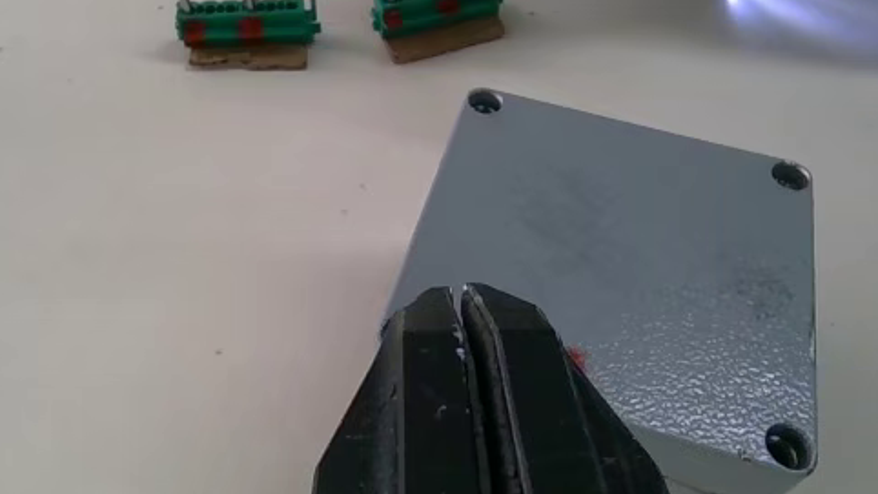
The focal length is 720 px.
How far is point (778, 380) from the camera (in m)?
0.122
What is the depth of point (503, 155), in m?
0.152
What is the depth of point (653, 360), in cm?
12.4
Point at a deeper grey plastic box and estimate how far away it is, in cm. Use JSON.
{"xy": [662, 245], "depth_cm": 13.9}
